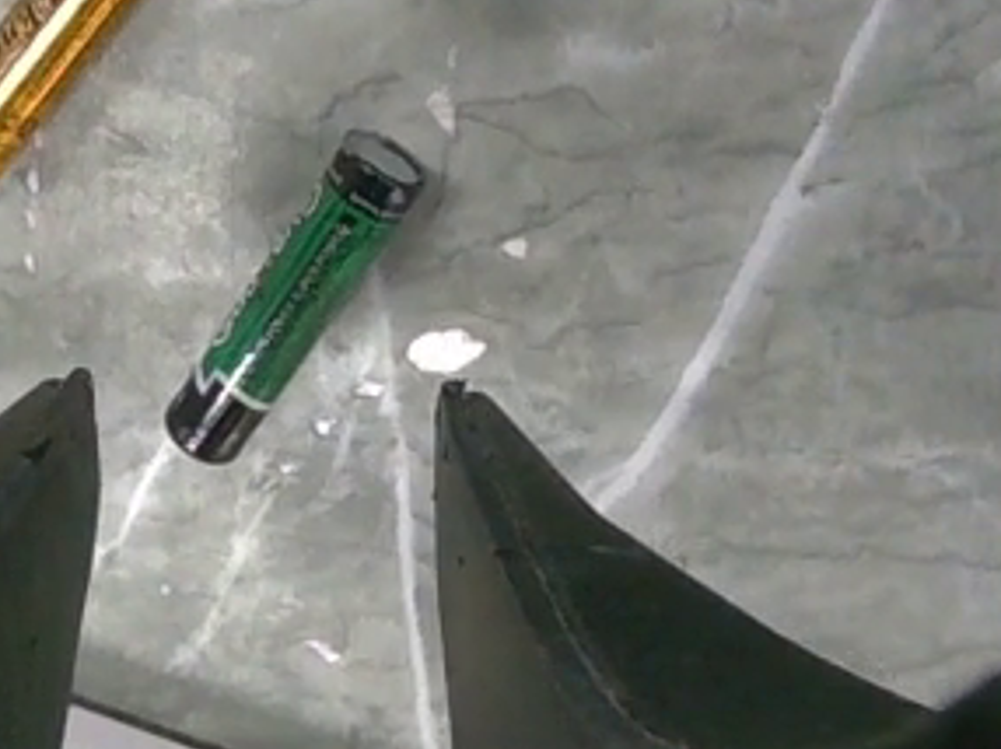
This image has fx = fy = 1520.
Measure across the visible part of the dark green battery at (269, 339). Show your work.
Actual size: about 4.4 cm
Endpoints: (193, 457), (397, 143)
Size in the image = sqrt((397 - 193)^2 + (457 - 143)^2) = 374 px
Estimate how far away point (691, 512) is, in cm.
17.4
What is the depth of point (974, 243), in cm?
15.5
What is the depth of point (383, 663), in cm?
19.2
